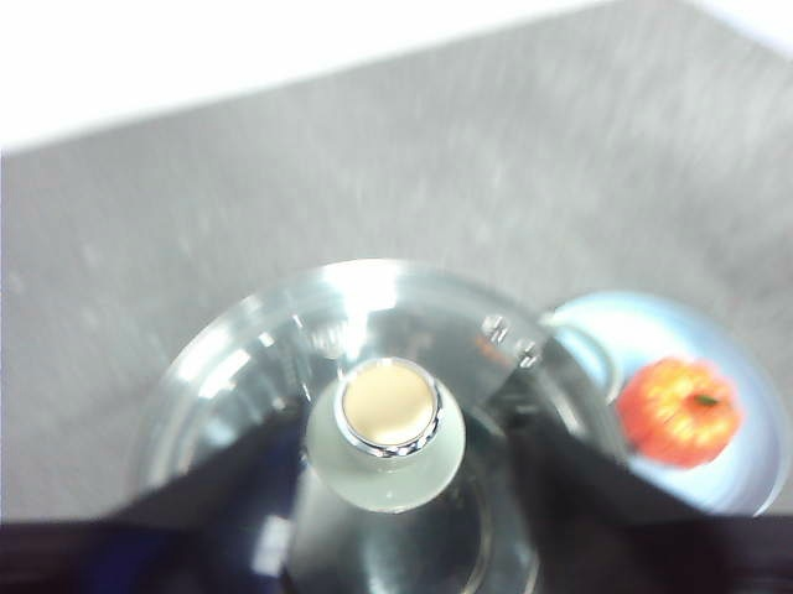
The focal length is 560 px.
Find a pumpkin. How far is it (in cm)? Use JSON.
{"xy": [678, 412], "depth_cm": 40.4}
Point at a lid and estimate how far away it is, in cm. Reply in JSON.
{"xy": [249, 359], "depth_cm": 33.0}
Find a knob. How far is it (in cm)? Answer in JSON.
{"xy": [387, 427], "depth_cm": 22.8}
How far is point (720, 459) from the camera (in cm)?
43.4
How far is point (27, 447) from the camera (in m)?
0.417
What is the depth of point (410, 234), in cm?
58.1
